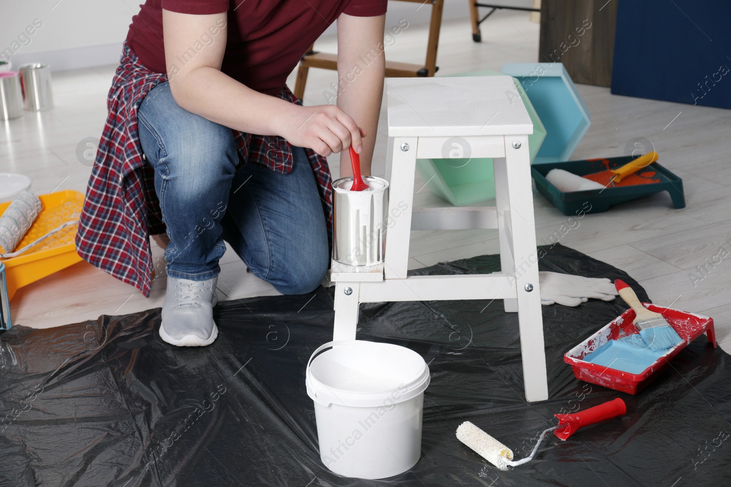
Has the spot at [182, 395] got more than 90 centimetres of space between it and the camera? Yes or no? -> yes
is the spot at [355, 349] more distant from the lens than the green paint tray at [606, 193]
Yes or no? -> no
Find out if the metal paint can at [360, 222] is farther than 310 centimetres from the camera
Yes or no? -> no
